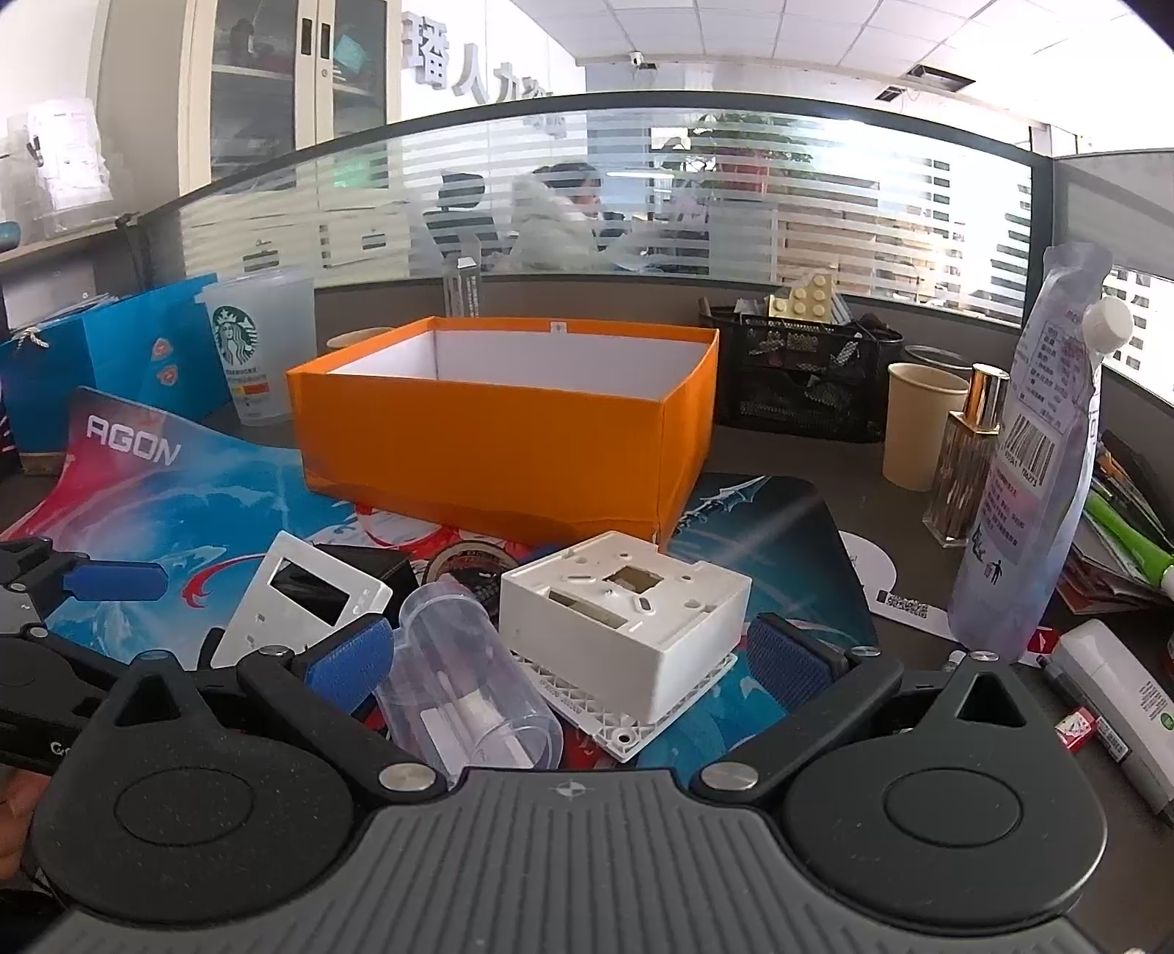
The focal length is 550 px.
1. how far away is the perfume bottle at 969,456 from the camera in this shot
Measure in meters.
~0.295 meters.
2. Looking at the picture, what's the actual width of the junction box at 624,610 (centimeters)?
~10.3 centimeters.
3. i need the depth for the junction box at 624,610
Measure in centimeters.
~21.2 centimeters.
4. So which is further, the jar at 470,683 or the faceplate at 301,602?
The faceplate.
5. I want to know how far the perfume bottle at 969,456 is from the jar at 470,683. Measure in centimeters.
~33.7 centimeters.
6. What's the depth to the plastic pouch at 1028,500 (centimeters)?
~18.6 centimeters.
